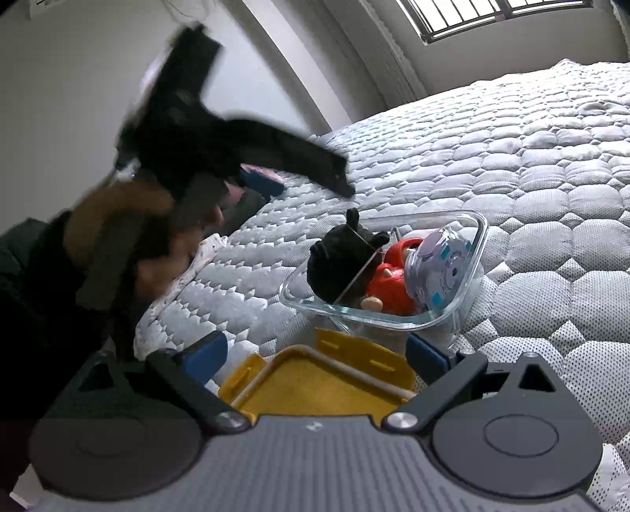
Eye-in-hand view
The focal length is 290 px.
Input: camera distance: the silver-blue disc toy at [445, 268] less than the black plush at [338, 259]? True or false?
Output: true
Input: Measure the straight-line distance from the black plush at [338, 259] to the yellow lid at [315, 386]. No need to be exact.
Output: 5 inches
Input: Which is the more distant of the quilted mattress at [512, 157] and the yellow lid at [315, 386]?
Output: the quilted mattress
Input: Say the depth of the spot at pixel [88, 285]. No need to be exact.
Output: 5 inches
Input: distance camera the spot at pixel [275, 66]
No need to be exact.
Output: 59 inches
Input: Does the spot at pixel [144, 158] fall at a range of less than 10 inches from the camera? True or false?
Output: true
